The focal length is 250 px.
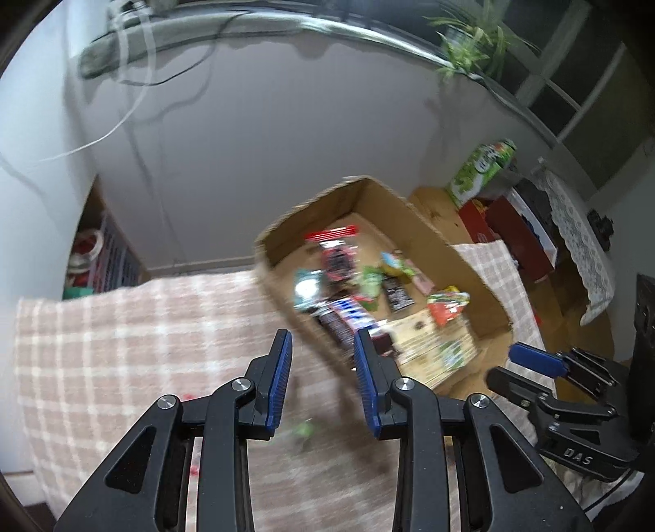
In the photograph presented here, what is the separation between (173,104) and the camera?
0.345 m

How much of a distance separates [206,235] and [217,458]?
801 millimetres

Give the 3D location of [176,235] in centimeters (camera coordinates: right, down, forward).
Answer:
(-46.4, -11.4, 69.8)

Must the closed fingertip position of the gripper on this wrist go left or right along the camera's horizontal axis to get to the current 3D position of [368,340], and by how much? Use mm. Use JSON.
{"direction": "right", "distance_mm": 20}

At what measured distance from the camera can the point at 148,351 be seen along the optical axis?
0.183 meters

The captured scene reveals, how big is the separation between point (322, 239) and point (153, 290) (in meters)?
0.178

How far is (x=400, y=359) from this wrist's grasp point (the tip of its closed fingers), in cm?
10.6

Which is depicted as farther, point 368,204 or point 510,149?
point 510,149

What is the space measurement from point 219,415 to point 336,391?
0.174 metres

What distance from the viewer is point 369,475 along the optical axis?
0.180 meters

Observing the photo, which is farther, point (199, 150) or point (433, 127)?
point (433, 127)

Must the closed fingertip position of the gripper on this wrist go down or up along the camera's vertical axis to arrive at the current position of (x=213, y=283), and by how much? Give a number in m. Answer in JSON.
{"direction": "up", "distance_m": 0.023}

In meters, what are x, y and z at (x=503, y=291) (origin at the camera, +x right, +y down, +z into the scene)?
(0.293, 0.031, 0.333)

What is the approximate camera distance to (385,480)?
17.9 cm

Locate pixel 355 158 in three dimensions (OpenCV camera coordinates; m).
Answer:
(0.086, -0.303, 0.626)

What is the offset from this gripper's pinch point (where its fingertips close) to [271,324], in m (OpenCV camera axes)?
(-0.048, 0.014, 0.098)

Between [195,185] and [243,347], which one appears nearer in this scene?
[243,347]

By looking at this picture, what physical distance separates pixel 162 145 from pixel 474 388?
678 millimetres

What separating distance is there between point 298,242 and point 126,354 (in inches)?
8.35

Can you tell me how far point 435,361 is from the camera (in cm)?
21.1

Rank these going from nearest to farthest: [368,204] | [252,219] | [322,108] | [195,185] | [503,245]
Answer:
[368,204]
[503,245]
[322,108]
[195,185]
[252,219]

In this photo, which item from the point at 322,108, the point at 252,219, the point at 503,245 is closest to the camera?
the point at 503,245

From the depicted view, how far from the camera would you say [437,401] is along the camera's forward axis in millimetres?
66

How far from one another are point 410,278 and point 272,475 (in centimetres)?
25.7

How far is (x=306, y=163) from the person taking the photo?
0.600 m

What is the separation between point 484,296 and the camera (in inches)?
9.71

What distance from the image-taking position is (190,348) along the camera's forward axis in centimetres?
19.8
